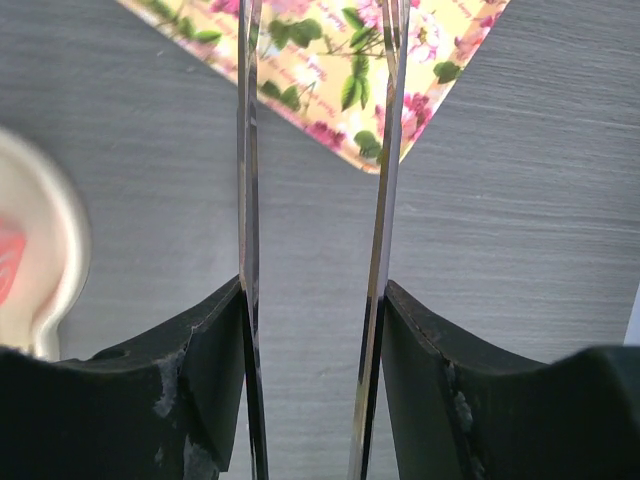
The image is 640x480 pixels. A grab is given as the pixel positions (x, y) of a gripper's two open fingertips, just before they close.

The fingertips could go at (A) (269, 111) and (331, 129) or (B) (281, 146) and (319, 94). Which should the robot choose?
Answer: B

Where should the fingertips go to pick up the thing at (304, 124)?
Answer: [[285, 159], [330, 94]]

